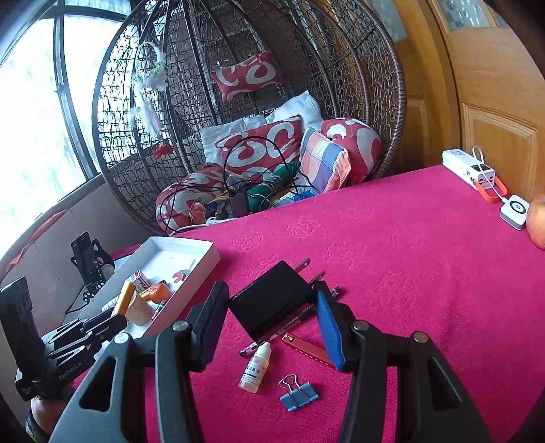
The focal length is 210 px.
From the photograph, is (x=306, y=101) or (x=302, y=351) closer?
(x=302, y=351)

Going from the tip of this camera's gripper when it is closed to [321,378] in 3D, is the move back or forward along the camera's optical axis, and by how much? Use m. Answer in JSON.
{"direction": "forward", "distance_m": 0.038}

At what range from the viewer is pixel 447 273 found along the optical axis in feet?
0.632

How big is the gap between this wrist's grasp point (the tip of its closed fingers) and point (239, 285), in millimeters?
203

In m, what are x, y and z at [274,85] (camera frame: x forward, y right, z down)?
(0.841, 0.020, -0.698)

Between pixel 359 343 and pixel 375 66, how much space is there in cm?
68.9

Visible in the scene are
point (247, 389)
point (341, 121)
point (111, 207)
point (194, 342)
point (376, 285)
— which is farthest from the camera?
point (111, 207)

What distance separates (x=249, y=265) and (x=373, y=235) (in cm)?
20.8

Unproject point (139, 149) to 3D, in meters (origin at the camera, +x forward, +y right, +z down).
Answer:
(0.674, -0.519, -0.321)

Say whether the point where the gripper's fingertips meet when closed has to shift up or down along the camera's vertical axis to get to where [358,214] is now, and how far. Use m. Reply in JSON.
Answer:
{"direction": "up", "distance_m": 0.065}

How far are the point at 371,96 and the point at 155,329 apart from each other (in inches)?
31.62

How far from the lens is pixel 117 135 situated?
22.32 inches

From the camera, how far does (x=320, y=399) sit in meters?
0.148

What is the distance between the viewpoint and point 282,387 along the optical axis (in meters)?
0.171

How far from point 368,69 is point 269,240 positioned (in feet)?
2.019

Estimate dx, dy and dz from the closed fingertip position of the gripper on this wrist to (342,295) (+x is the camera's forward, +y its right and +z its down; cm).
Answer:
(11.2, 8.9, 4.4)

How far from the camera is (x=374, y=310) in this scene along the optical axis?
206 mm

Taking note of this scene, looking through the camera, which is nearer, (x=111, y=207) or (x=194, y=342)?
(x=194, y=342)

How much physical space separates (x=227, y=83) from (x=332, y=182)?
729 millimetres

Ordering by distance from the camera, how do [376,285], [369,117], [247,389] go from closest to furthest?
[247,389]
[376,285]
[369,117]

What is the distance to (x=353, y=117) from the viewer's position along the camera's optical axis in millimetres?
643

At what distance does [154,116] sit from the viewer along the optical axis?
56.0 centimetres

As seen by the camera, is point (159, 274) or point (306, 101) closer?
point (159, 274)

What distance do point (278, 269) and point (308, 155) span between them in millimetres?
551

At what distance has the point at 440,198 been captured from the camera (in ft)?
0.976

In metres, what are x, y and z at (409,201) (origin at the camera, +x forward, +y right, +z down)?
(0.328, 0.261, -0.054)

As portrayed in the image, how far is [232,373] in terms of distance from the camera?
200 mm
